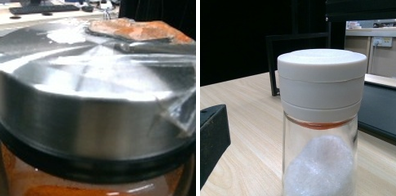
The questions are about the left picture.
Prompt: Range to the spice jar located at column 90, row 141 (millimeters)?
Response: ~57 mm

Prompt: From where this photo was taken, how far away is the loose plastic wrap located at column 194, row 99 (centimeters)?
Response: ~6.2 cm

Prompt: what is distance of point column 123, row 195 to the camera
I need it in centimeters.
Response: ~6.4 cm

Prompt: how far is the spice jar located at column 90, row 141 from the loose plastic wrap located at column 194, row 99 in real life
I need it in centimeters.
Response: ~2.5 cm

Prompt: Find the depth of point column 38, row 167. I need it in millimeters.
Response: ~63 mm

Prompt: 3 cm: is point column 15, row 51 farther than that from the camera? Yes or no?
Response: Yes

